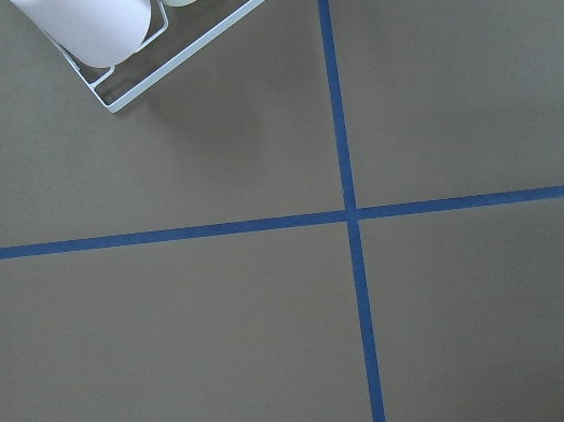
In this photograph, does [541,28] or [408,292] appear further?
[541,28]

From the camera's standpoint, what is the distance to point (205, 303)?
426mm

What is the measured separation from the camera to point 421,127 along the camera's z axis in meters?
0.447

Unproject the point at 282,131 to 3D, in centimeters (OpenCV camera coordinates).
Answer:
(0.0, -7.1, 45.1)

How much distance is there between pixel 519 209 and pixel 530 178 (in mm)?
29

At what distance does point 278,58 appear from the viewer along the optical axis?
464 mm

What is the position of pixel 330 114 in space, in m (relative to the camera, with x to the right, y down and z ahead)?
(0.043, -0.086, 0.452)

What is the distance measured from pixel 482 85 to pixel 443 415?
0.928 feet

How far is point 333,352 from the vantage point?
1.360ft

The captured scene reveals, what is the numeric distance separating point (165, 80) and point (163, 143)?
0.061m

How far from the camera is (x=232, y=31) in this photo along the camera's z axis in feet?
1.544

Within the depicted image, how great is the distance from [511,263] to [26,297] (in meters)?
0.417

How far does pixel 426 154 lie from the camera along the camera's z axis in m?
0.442

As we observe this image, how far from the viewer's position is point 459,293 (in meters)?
0.420

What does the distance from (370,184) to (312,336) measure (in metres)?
0.139

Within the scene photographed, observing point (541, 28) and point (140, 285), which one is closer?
point (140, 285)

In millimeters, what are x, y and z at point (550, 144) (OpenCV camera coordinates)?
(230, -57, 440)

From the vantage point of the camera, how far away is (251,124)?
45.3 cm

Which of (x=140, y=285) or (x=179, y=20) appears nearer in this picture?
(x=140, y=285)

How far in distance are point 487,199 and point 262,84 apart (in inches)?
8.72

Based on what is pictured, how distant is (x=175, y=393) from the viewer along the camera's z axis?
41.3 centimetres
